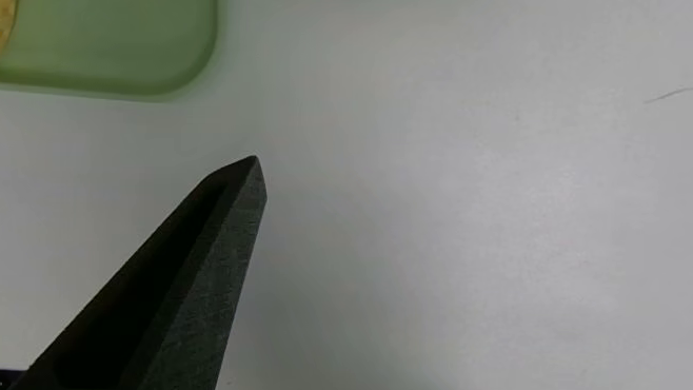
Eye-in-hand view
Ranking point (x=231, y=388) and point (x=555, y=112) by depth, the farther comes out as point (x=231, y=388).
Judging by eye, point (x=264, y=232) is 33.5 cm from the camera.
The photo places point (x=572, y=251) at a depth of 32.3 cm.
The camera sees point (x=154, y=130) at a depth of 32.6 cm.
